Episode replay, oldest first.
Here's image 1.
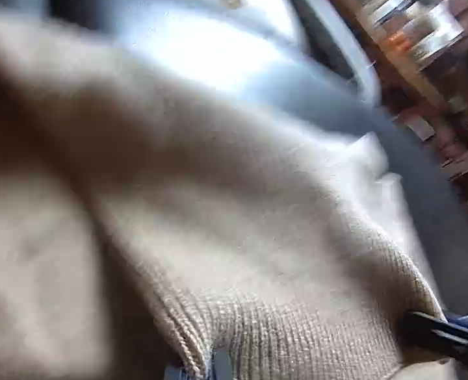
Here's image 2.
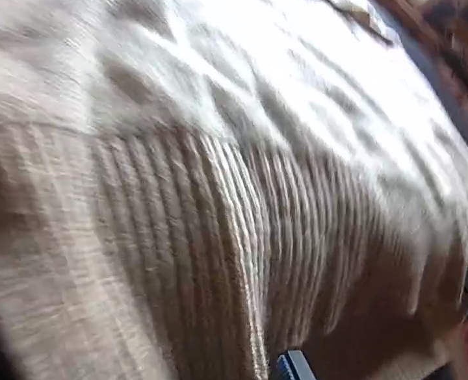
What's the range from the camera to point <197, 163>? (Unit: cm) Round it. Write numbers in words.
Eleven centimetres.
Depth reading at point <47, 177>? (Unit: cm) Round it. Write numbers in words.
Eight centimetres.
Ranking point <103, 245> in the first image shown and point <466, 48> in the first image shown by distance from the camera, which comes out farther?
Point <466, 48> in the first image shown.
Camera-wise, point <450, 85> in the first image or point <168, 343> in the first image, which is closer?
Point <168, 343> in the first image.
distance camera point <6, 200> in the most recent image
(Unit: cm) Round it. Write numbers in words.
Seven centimetres.
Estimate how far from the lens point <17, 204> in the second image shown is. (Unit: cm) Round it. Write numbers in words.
Seven centimetres.
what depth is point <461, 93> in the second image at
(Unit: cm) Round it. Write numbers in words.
One hundred ninety-six centimetres.
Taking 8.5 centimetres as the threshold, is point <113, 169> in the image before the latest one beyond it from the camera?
Yes.
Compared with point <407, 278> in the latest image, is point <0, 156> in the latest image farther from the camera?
No.
